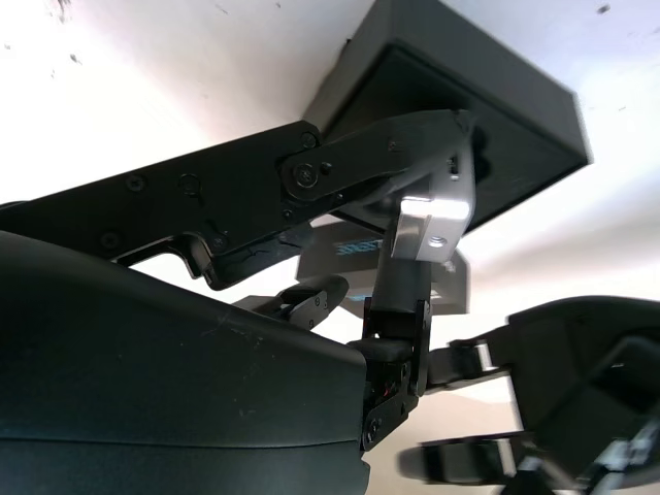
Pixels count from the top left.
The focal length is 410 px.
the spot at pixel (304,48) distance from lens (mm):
151
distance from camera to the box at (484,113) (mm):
122
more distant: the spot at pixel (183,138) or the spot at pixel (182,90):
spot at pixel (183,138)
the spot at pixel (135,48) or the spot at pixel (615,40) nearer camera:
spot at pixel (615,40)
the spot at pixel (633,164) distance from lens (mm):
178
